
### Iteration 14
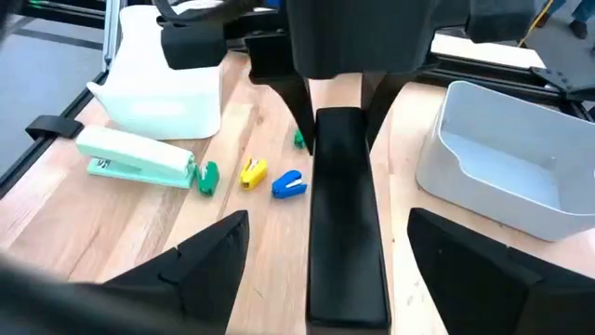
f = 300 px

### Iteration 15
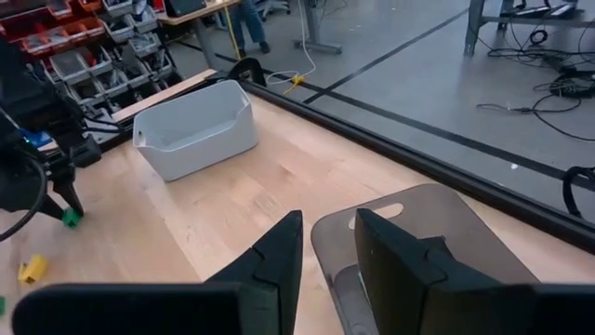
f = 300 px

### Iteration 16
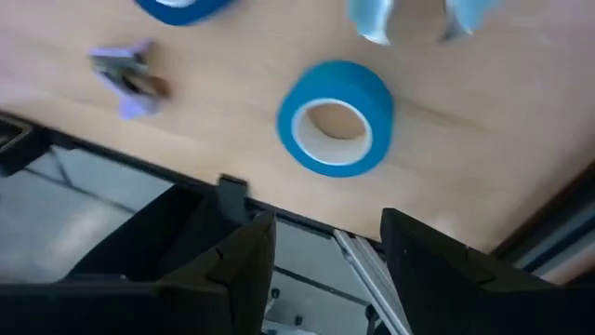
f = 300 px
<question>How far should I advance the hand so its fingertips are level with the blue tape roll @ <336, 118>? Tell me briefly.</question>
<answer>Roughly 9 cm ahead of the tips.</answer>
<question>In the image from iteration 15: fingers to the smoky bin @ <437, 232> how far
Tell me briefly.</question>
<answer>My estimate: 22 cm.</answer>
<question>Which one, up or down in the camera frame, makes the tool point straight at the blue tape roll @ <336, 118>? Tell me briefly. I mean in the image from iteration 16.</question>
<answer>Up, in its own frame.</answer>
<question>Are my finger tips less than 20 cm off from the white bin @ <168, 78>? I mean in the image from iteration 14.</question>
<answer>no</answer>
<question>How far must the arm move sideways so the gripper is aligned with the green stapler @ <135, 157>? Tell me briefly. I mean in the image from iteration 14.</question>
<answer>Roughly 18 cm left for the green stapler @ <135, 157>.</answer>
